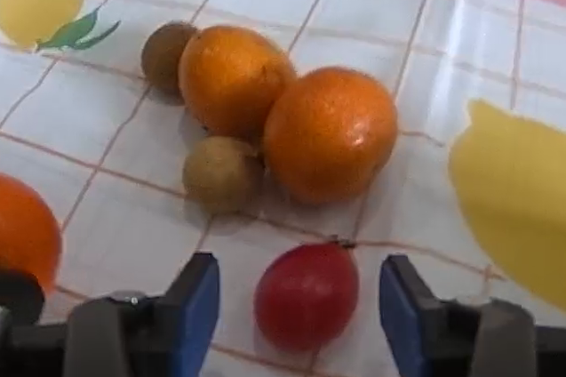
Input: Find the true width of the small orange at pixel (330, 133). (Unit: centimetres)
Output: Approximately 4.1 centimetres
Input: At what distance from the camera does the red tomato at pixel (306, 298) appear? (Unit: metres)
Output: Approximately 0.190 metres
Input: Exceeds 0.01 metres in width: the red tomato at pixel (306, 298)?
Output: Yes
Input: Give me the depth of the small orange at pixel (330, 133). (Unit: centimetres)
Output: Approximately 21.1 centimetres
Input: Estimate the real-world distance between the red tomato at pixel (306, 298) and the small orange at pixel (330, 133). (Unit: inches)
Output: Approximately 2.1 inches
